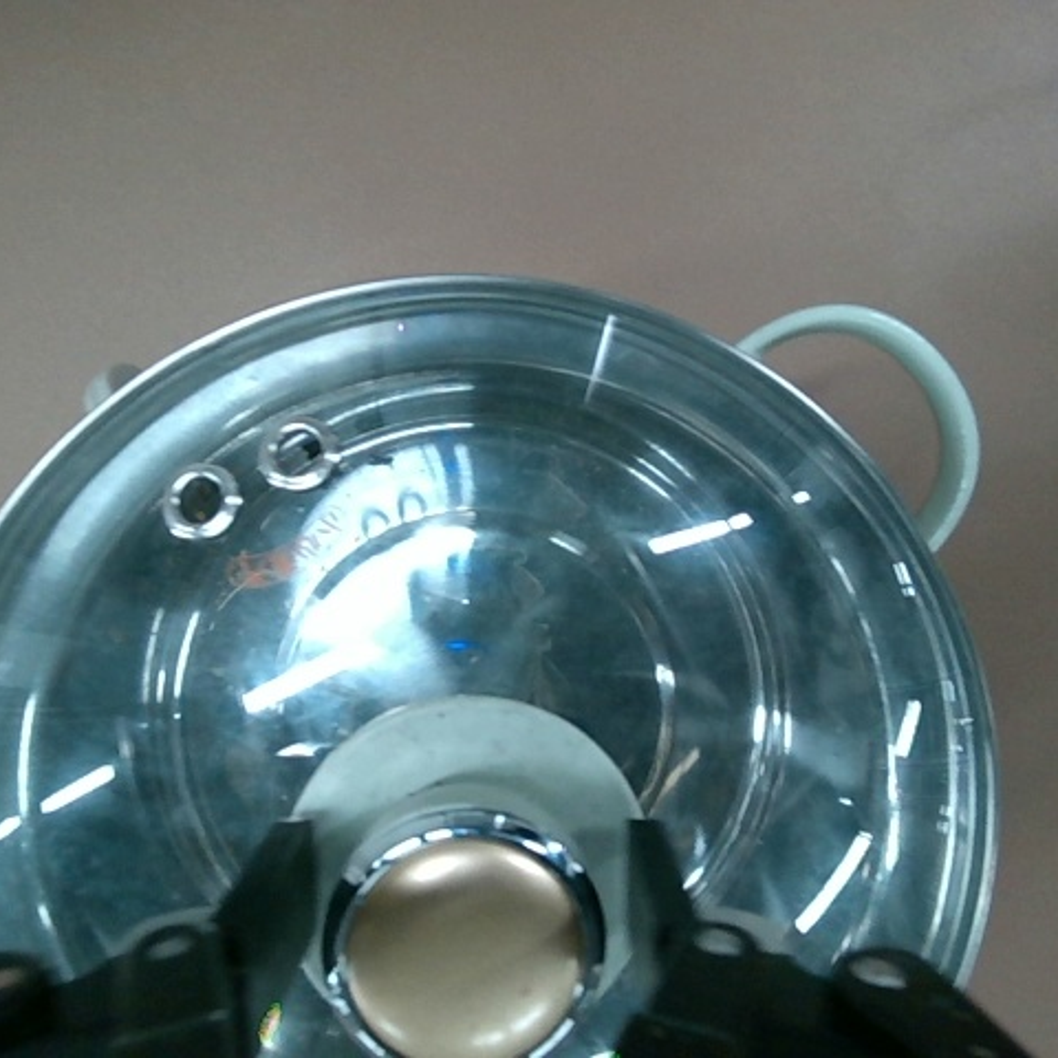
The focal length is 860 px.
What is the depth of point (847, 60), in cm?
32.4
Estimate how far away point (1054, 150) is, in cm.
33.1
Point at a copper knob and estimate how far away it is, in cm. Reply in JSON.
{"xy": [463, 953], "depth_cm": 13.6}
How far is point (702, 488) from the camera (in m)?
0.20
